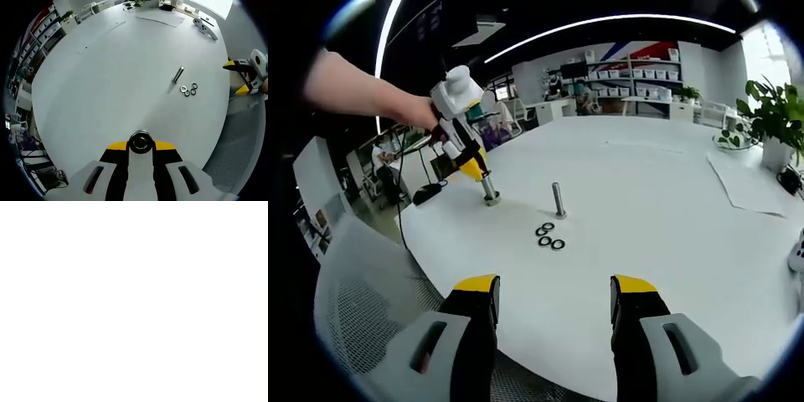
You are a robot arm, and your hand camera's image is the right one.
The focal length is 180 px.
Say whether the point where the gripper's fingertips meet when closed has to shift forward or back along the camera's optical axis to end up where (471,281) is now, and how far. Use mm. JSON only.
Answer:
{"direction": "back", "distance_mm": 36}

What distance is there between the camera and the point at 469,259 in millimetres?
243

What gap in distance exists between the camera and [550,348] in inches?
4.91

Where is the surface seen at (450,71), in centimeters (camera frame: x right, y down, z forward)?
(-14.8, -19.8, 18.8)

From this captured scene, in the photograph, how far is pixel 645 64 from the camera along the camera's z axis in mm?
3210

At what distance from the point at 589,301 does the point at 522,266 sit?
97 mm

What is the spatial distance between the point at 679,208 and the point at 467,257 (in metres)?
0.35

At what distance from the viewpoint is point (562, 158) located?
0.49 metres

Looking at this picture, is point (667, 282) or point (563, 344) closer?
point (563, 344)

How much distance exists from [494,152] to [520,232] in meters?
0.53

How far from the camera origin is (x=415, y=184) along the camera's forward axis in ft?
6.05

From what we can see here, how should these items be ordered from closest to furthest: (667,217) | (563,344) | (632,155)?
(563,344) < (667,217) < (632,155)

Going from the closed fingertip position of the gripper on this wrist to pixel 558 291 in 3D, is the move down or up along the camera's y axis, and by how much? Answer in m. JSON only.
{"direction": "down", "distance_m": 0.047}

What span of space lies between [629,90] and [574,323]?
551.7 centimetres

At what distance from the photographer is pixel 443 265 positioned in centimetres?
23.9

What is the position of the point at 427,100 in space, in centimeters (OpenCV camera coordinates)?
(-20.7, -17.4, 21.7)

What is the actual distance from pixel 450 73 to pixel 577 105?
13.566ft

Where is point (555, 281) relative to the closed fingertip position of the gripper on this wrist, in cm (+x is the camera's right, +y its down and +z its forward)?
(-0.1, 4.0, 6.3)

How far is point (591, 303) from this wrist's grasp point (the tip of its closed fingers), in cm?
7.1

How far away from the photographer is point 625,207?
27.3cm

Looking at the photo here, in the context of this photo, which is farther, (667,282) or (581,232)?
(581,232)

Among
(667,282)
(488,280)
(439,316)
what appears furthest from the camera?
(667,282)

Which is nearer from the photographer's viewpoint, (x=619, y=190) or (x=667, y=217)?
(x=667, y=217)

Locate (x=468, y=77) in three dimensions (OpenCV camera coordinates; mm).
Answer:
(-120, -189, 204)

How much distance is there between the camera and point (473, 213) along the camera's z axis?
345 mm

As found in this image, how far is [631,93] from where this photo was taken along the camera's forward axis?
12.929 feet
